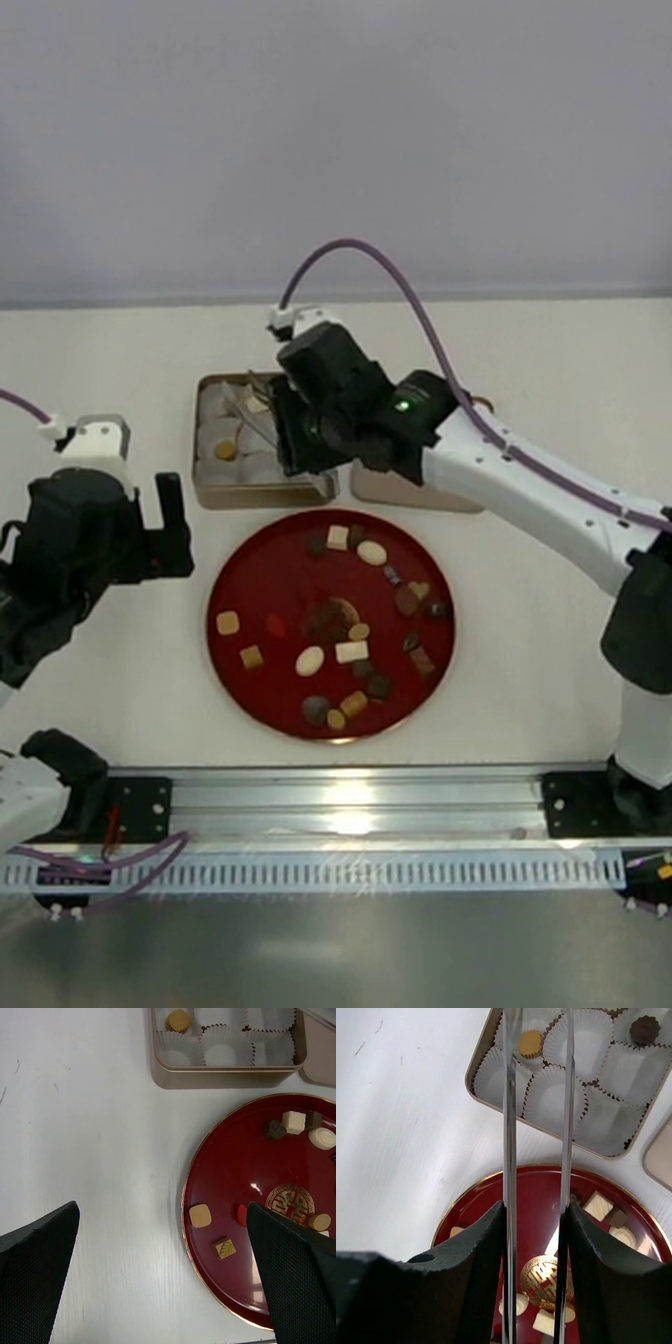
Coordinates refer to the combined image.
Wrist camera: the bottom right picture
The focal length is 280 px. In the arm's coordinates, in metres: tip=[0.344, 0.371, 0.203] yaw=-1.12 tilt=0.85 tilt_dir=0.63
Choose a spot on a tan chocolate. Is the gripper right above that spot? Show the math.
Tan chocolate: pixel (529, 1040)
Going straight down, the gripper lands at: (567, 1184)
Error right in the image ≈ -0.042 m
Error up in the image ≈ 0.163 m
Image right, in the arm's axes = (cos(yaw), sin(yaw)) = (cos(-1.12), sin(-1.12)) = (0.436, -0.900)
Image up, in the arm's axes = (-sin(yaw), cos(yaw)) = (0.900, 0.436)
Move = error right × image right + error up × image up = -0.042 × (0.436, -0.900) + 0.163 × (0.900, 0.436) = (0.128, 0.109) m
Goal = tip + move = (0.344, 0.371) + (0.128, 0.109) = (0.472, 0.480) m
Distance to move = √(0.128² + 0.109²) = 0.168 m
Lined up (within 0.02 m)? 0.168 ≥ 0.02, so no
